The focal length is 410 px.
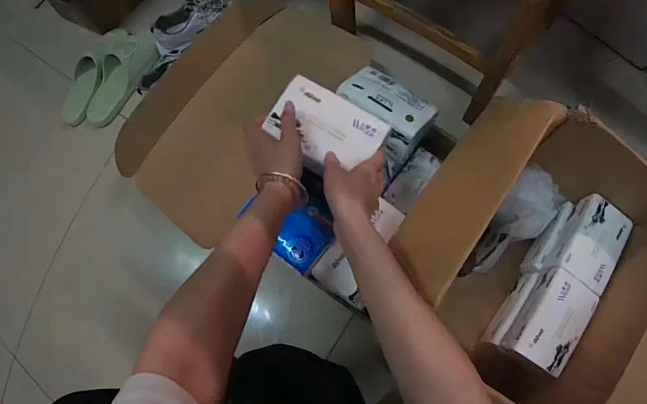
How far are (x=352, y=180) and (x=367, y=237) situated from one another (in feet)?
0.223

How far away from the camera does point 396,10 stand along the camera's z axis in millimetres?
613

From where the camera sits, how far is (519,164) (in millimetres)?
434

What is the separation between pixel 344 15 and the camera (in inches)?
28.35

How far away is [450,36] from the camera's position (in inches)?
23.38

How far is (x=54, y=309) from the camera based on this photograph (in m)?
0.689

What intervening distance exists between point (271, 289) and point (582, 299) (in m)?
0.506

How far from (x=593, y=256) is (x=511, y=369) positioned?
8.69 inches

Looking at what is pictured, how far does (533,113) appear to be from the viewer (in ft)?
1.549

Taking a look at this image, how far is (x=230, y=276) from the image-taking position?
1.046 ft

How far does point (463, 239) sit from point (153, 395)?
0.337 m

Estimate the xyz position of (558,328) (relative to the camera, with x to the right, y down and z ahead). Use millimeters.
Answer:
(326, 173, 484)

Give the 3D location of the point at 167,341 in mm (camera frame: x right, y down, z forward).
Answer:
(-112, 93, 260)

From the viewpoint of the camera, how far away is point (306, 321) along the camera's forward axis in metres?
0.659

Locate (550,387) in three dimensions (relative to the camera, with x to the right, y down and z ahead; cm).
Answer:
(31.2, 25.7, 46.3)

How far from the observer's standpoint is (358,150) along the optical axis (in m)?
0.490

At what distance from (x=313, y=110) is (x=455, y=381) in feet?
1.149
